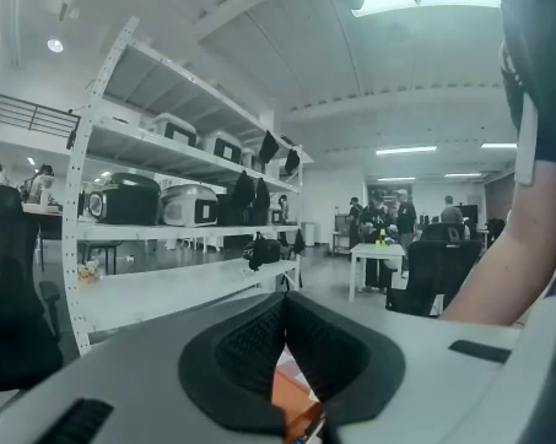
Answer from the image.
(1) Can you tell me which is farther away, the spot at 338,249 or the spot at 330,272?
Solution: spot at 338,249
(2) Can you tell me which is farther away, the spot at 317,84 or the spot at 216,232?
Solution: spot at 317,84
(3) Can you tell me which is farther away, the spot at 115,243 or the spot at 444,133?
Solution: spot at 444,133
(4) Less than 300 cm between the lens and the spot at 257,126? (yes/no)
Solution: yes
